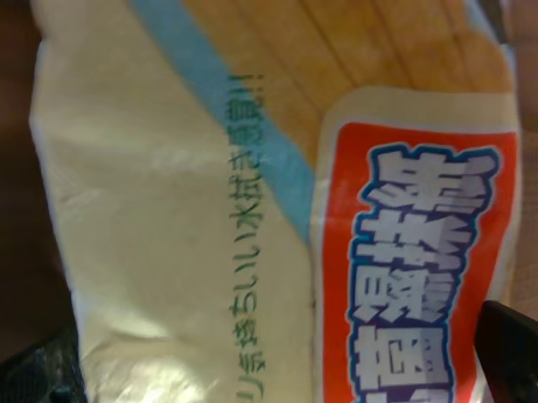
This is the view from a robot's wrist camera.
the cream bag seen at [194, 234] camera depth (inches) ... 3.9
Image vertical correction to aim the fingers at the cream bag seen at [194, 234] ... up
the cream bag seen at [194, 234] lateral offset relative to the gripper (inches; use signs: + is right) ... -0.8
